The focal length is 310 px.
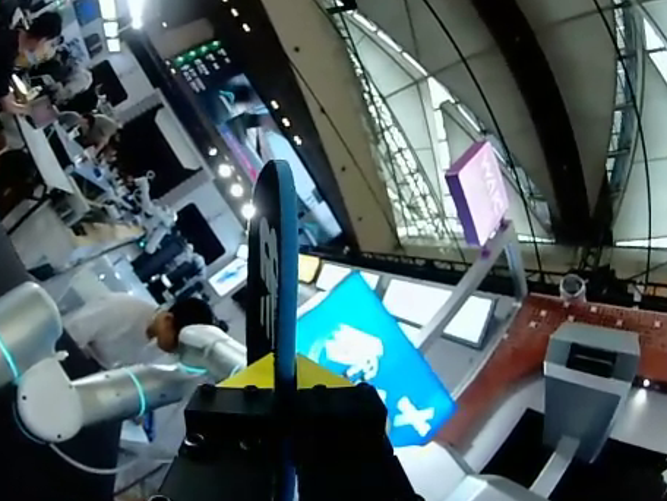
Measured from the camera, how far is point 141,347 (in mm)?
1048

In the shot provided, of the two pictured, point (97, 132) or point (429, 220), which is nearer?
point (97, 132)

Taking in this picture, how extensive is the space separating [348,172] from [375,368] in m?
5.098

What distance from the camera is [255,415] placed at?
7.0 cm

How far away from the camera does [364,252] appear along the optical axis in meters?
6.632

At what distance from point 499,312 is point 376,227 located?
13.505ft

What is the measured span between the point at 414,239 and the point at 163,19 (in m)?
6.891

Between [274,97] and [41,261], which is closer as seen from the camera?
[41,261]

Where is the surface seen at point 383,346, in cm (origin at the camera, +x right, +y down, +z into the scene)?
(25.4, 46.4, 144.7)

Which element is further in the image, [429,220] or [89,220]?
[429,220]

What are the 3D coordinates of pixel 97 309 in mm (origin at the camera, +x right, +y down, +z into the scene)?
(-922, 252, 950)

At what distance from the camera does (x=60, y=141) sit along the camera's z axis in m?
1.838

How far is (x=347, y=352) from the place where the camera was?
139.4 centimetres

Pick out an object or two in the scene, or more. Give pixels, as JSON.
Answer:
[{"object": "insole", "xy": [274, 243]}]

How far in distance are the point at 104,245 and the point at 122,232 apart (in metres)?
0.665

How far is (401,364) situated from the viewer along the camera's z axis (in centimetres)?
145.9

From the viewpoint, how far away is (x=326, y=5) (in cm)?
414.5

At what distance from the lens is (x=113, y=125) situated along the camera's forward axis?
313.5cm
